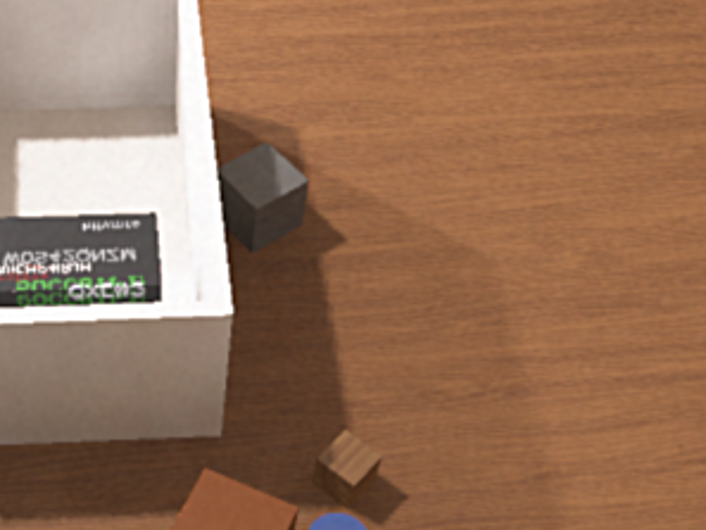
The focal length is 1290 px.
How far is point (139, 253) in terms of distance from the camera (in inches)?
30.02

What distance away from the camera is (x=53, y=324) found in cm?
67.8

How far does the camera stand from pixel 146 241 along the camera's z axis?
2.528 ft

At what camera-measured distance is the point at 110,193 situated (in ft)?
2.95

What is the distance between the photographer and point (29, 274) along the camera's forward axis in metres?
0.74

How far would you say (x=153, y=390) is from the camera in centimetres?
73.8

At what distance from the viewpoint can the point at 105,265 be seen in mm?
752

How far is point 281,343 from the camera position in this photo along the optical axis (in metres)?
0.84
